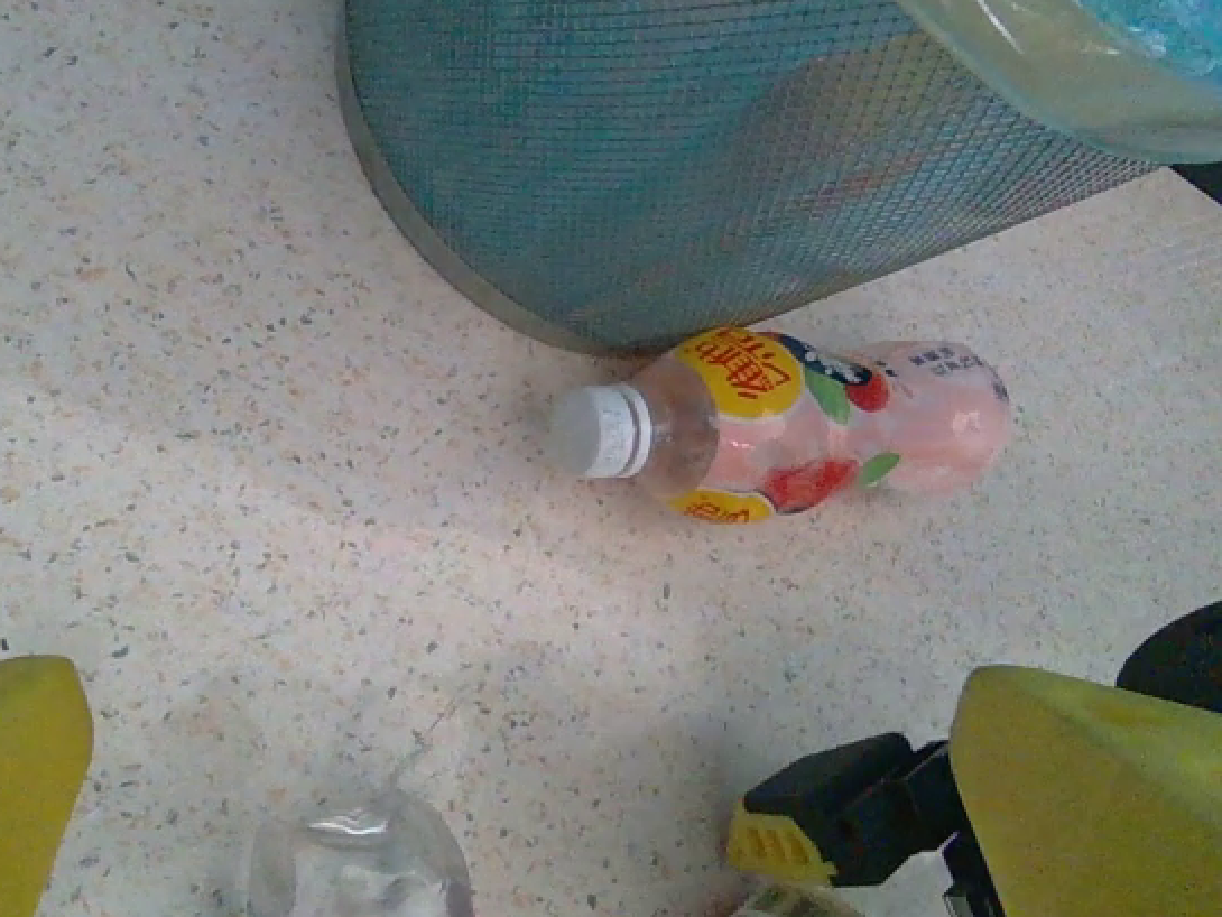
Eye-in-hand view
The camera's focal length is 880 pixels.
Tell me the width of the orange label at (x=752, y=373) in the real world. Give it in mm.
Something like 36 millimeters.

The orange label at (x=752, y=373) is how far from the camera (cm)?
28.6 centimeters, roughly.

